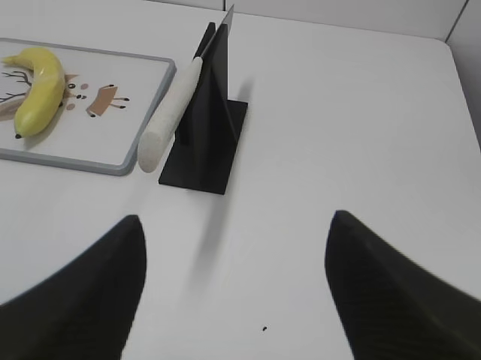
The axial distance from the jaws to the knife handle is 174 mm.
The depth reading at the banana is 451 mm.
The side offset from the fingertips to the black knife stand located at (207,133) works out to 29 mm to the left.
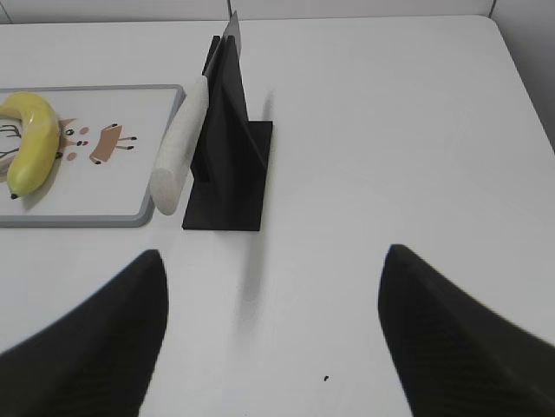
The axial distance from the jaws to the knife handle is 174 mm.
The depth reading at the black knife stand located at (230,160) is 416 mm.
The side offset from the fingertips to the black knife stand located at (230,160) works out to 39 mm to the left.
